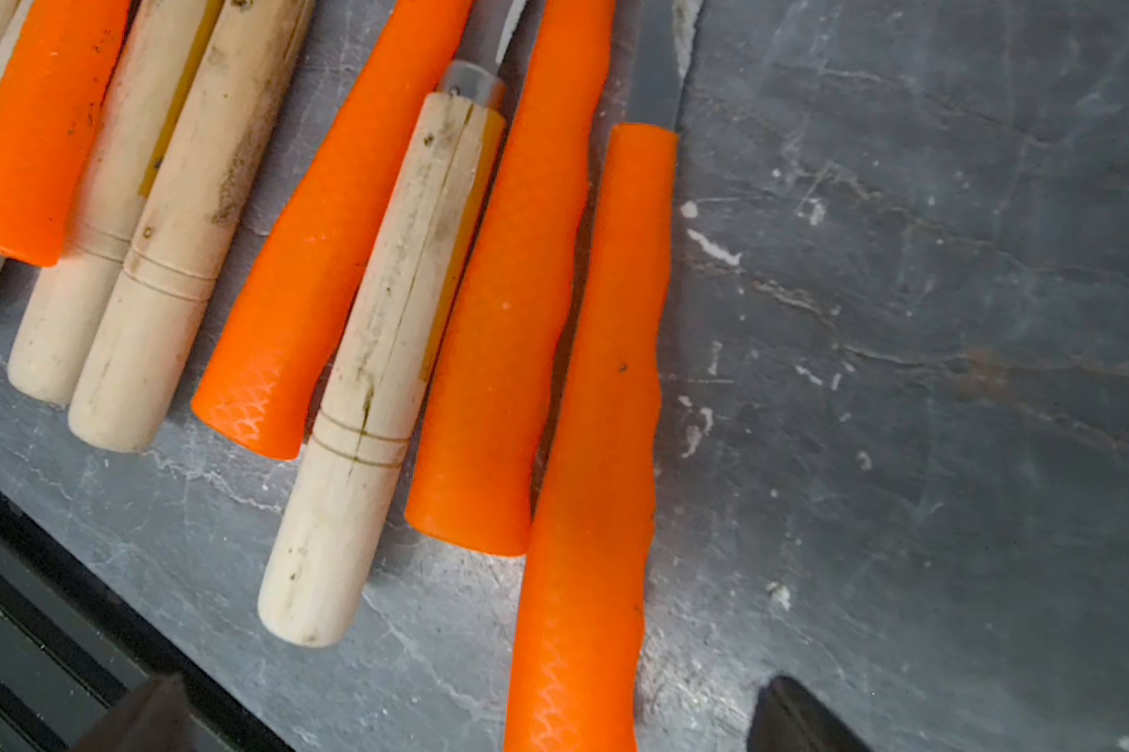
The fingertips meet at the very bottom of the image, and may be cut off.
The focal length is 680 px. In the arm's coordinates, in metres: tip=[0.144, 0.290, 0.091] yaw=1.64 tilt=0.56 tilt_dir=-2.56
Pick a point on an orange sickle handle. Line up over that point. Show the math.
Orange sickle handle: at (583, 600)
Where the gripper would land: (559, 568)
Offset right in the picture ≈ 0.006 m
Offset up in the picture ≈ -0.005 m
Picture right, in the arm's axes = (cos(yaw), sin(yaw)) = (cos(1.64), sin(1.64)) = (-0.069, 0.998)
Picture up, in the arm's axes = (-sin(yaw), cos(yaw)) = (-0.998, -0.069)
Move = offset right * picture right + offset up * picture up = 0.006 * (-0.069, 0.998) + (-0.005) * (-0.998, -0.069) = (0.005, 0.006) m
Goal = tip + move = (0.144, 0.290) + (0.005, 0.006) = (0.149, 0.296) m
Length of the move = sqrt(0.005^2 + 0.006^2) = 0.008 m
Lined up to begin with (within 0.02 m)? 0.008 < 0.02, so yes
